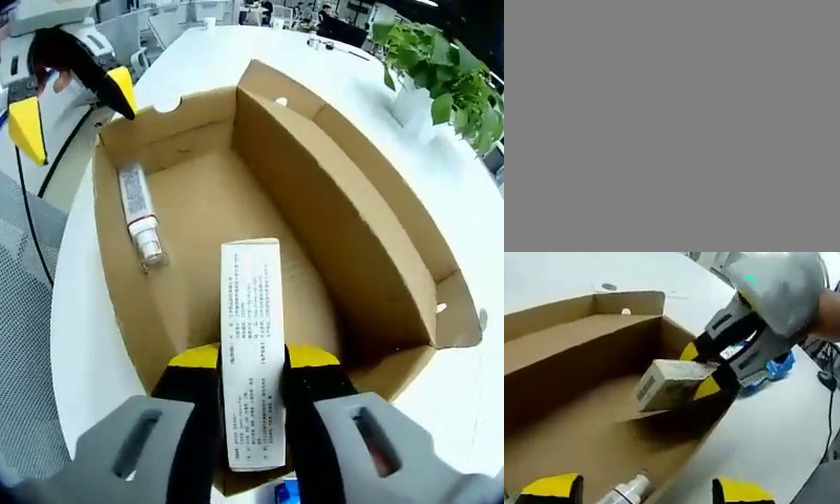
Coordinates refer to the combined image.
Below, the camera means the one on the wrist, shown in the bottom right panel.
Q: Report the depth value at the small white carton seen at <671, 384>. Answer in cm.
A: 23.2 centimeters
Q: Report the depth value at the surface at <759, 370>. Answer in cm.
A: 22.4 centimeters
Q: Report the depth value at the surface at <516, 286>. Answer in cm.
A: 40.4 centimeters
Q: Report the depth value at the white tube seen at <612, 503>. Answer in cm.
A: 18.1 centimeters
Q: Report the depth value at the open brown cardboard shoe box seen at <549, 365>. Answer in cm.
A: 20.2 centimeters
